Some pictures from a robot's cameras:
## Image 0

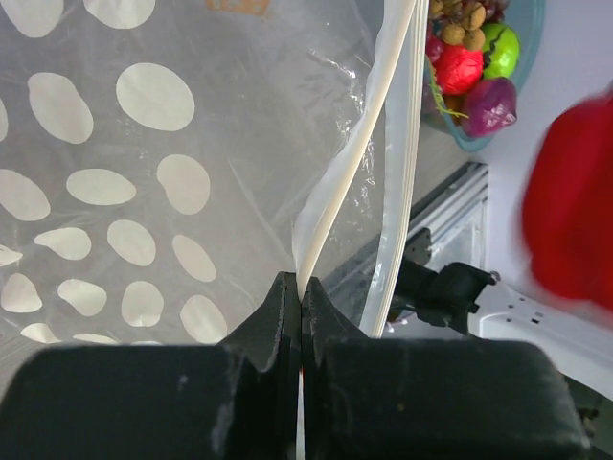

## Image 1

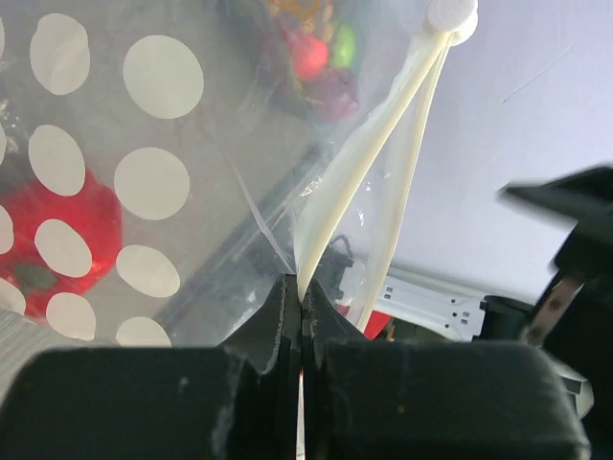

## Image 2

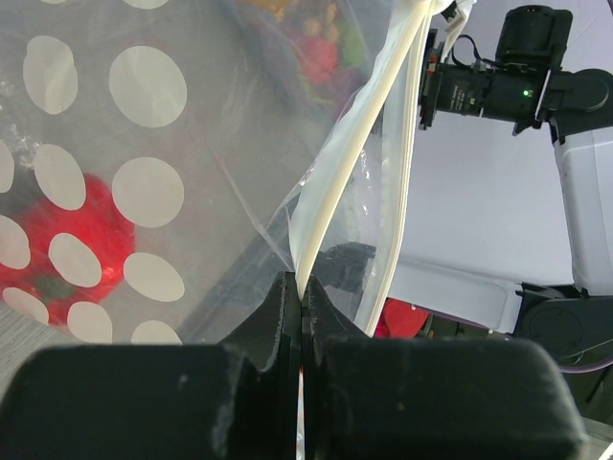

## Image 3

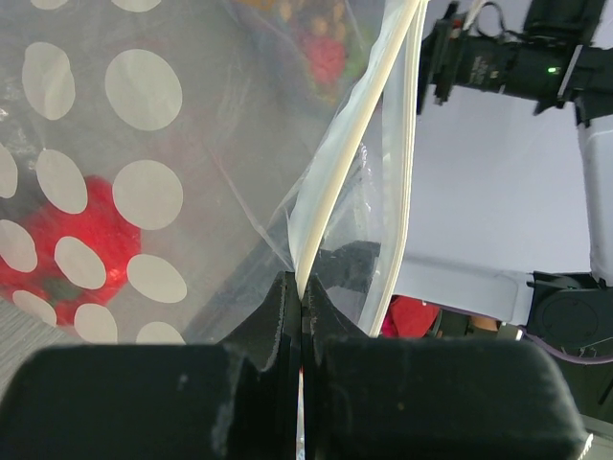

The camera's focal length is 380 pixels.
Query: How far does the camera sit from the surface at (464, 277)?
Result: 46.9 cm.
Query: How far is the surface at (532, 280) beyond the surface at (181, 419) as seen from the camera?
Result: 41.6 cm.
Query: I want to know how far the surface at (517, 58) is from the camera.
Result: 40.1 cm.
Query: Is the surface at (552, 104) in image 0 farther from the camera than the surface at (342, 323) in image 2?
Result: Yep.
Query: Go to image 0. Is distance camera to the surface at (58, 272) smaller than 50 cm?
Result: Yep.
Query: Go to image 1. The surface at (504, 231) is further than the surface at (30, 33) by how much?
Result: 46.8 cm.
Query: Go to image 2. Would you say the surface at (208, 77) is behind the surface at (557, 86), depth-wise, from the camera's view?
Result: Nope.
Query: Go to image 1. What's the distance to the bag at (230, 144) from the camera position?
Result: 30.6 cm.
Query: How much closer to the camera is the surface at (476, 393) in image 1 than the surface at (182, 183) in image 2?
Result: 26.7 cm.
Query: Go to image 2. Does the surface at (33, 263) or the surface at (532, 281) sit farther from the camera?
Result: The surface at (532, 281).
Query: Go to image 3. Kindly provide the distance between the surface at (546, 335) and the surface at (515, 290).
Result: 5.8 cm.
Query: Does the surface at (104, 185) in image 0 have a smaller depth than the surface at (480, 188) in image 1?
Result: Yep.
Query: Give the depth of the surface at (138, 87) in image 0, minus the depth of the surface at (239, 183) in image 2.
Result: -5.2 cm.
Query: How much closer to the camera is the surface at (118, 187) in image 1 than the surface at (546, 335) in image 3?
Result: 13.5 cm.
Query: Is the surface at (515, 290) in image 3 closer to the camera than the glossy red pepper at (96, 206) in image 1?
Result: Nope.
